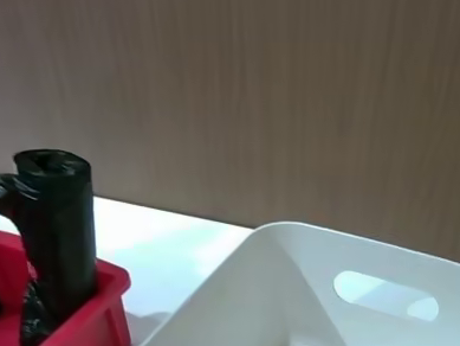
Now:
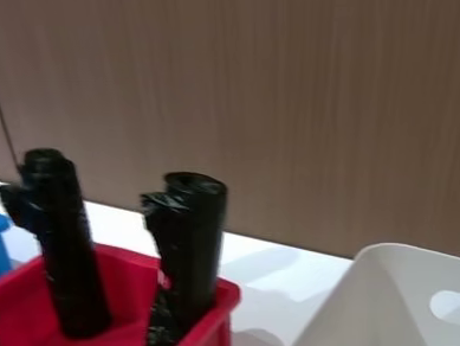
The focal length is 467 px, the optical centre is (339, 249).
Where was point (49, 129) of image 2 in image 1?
out of view
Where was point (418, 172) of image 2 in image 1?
[337, 140]
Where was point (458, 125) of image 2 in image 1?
[375, 88]
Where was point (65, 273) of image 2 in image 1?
out of view
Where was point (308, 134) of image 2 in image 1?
[218, 99]
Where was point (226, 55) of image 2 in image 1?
[120, 10]
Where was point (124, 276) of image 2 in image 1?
[7, 262]
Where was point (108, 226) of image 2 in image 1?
hidden
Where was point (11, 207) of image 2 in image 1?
out of view
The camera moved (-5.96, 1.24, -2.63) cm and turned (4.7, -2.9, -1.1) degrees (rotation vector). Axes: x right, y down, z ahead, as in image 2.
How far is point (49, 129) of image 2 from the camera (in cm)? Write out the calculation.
In image 1: out of view, so can't triangulate
Depth by eye ≈ 58.8 cm
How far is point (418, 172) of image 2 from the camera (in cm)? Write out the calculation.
In image 1: (337, 140)
Lens distortion: small
Without the rotation = (337, 140) rotated by (-4.7, 2.9, 1.1) degrees = (362, 180)
Shift in x = 362 - 418 = -56 px
Pixels from centre = 362 - 339 = 23 px
Depth = (focal length × move right - pixels from centre × move ahead) / shift = (467 × (-5.96) - 23 × (-2.63)) / (-56) = (-2783.32 - (-60.49)) / (-56) = -2722.83 / (-56) = 48.6 cm
